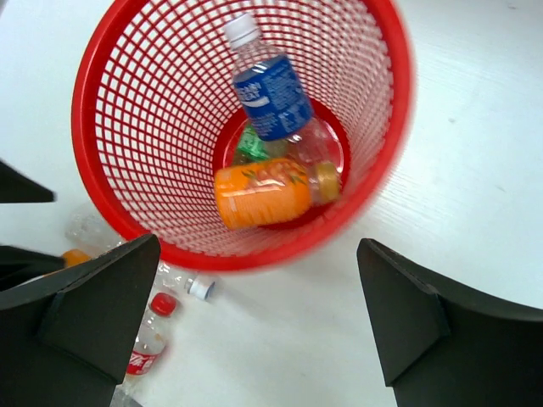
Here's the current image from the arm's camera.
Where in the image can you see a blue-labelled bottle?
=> (271, 97)
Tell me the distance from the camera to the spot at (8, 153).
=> 56.5 cm
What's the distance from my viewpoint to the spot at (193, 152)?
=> 41.6 cm
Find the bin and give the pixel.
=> (83, 111)
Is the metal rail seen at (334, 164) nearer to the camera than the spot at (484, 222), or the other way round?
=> I can't see the metal rail here.
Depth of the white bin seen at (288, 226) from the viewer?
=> I don't see any white bin in this image.
